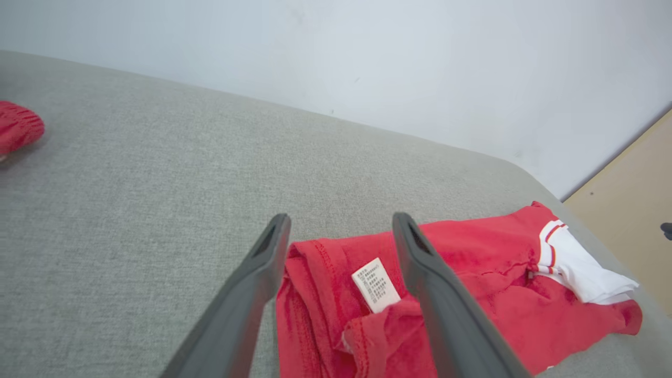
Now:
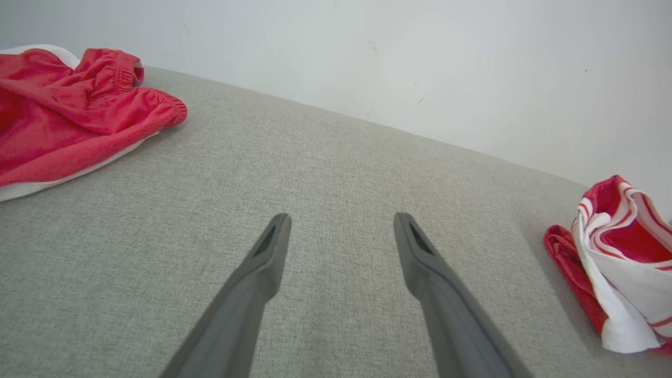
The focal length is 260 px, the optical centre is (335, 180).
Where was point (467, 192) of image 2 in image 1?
[397, 189]
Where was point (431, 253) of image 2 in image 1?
on the gripper
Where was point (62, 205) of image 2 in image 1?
out of view
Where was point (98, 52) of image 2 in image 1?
out of view
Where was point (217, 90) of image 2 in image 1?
[101, 82]
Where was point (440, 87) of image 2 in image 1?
[375, 67]
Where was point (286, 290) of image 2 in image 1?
hidden
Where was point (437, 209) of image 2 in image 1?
[364, 216]
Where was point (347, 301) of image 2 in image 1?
[255, 357]
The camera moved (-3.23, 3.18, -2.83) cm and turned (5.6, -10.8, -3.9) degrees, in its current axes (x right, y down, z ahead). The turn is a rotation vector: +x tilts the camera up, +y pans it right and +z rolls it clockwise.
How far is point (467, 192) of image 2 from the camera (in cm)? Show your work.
Match in image 1: (397, 189)
Lens distortion: small
Corrected for the turn = (397, 189) rotated by (-5.6, 10.8, 3.9) degrees = (451, 222)
Disparity in y = 222 − 192 = 30 px
Pixels from centre = 222 − 180 = 42 px
Depth = (focal length × move down − pixels from centre × move ahead) ÷ disparity = (260 × 3.18 − 42 × (-2.83)) ÷ 30 = (826.8 − (-118.86)) ÷ 30 = 945.66 ÷ 30 = 31.5 cm
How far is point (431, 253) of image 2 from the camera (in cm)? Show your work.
Match in image 1: it moves with the camera, so can't triangulate
Estimated depth ≈ 8.0 cm
